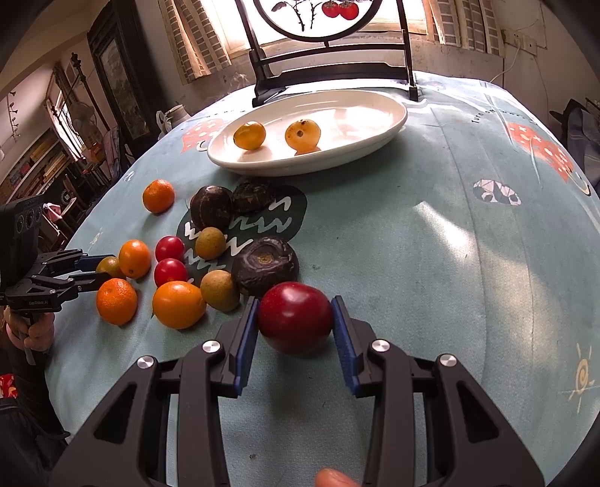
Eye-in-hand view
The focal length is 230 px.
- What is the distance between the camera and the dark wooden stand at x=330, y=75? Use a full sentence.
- The range from the camera to the dark wooden stand at x=330, y=75 is 40.7 cm.
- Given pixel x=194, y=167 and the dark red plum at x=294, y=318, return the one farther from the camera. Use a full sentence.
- Comparing the dark red plum at x=294, y=318 and pixel x=194, y=167, the more distant object is pixel x=194, y=167.
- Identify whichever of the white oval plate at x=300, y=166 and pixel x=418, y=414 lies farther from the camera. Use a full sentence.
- Comparing the white oval plate at x=300, y=166 with pixel x=418, y=414, the object at greater depth is the white oval plate at x=300, y=166.
